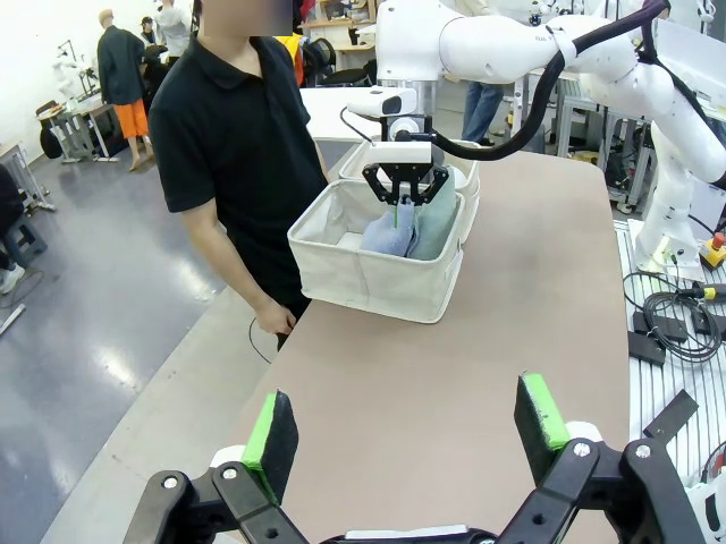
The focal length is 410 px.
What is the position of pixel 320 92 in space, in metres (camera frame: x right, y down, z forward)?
(-0.190, -0.872, 1.811)

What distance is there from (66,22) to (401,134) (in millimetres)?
5716

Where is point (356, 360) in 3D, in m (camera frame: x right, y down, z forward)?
(-0.006, 0.140, 0.670)

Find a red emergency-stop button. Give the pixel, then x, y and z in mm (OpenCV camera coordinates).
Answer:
(715, 247), at (1030, -83, 871)

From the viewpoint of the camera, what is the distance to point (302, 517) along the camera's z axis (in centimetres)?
48.6

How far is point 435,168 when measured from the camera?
1.932 ft

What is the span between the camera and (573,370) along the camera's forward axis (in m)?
0.602

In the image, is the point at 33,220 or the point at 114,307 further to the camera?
the point at 33,220

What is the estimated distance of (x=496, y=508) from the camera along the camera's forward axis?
0.465 m

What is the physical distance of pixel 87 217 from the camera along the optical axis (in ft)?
9.911

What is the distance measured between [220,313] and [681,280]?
197.0 cm

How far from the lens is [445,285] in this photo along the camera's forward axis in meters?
0.704

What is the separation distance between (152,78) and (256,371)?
334.4cm

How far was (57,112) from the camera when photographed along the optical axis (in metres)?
3.535

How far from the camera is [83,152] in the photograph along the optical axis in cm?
391.1

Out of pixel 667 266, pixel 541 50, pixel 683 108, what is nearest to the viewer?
pixel 541 50

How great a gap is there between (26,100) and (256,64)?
5.174 m

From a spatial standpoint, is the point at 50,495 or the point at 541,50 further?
the point at 50,495
